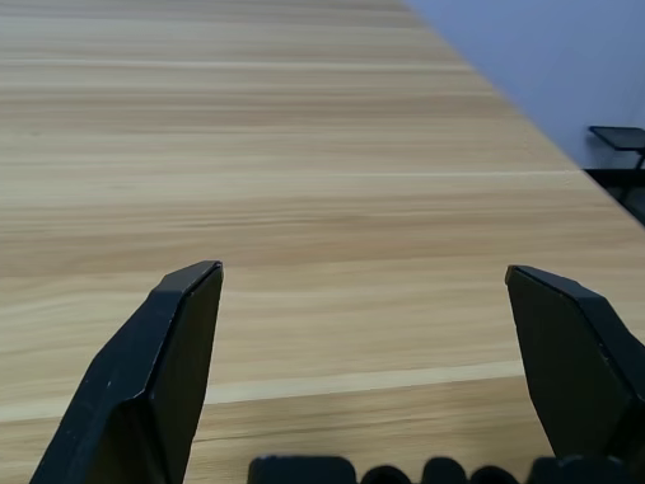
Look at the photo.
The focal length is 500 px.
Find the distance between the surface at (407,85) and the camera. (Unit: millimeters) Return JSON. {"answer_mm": 439}
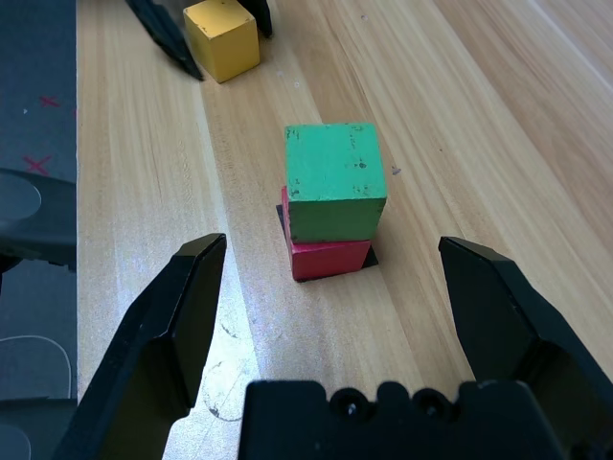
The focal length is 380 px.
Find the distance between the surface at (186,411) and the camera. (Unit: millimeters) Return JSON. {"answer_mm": 92}
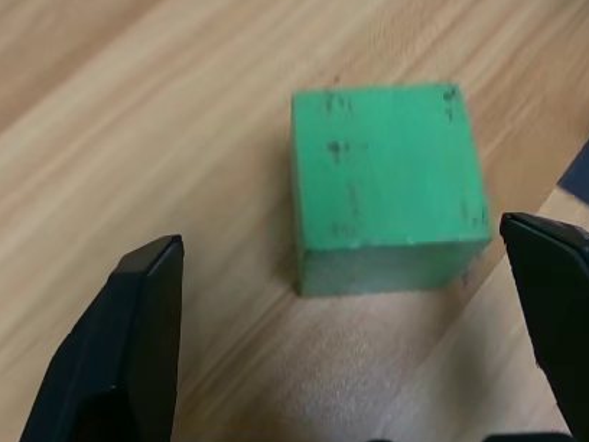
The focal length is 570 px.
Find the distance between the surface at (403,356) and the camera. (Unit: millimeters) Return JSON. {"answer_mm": 167}
